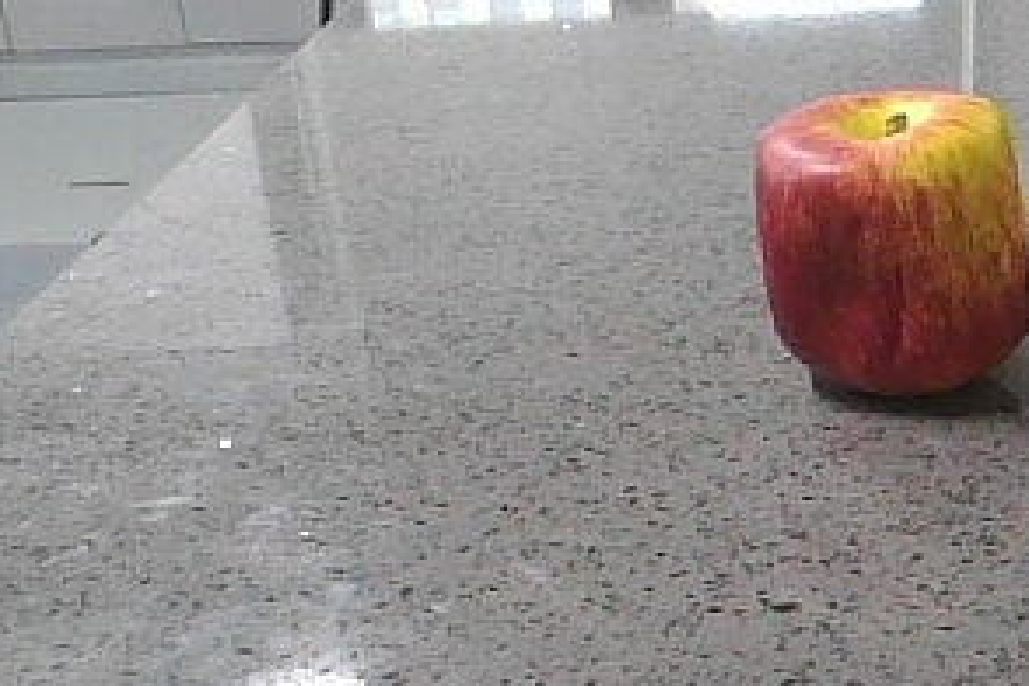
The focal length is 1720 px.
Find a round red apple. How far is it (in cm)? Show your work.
Location: (890, 246)
Edge pixels: (888, 93), (901, 397)
Apparent size = √((901 - 888)² + (397 - 93)²) = 304 px
Physical size ≈ 7.4 cm
Distance from the camera = focal length · physical size / apparent size = 1720 · 7.4 / 304 = 41.9 cm
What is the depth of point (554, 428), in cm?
40.9
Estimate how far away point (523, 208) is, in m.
0.556
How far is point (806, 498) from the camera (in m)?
0.374
